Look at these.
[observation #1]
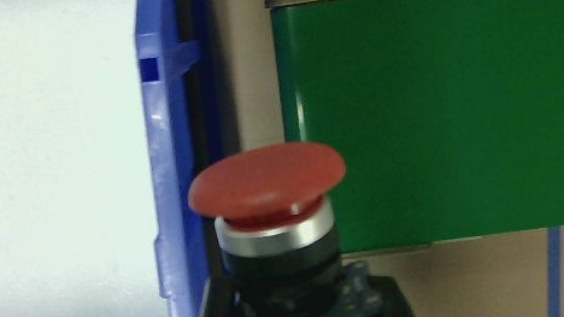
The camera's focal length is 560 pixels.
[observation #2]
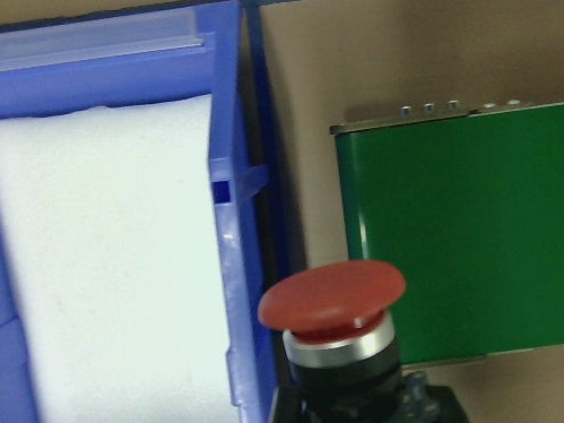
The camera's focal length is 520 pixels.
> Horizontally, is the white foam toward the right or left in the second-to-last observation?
left
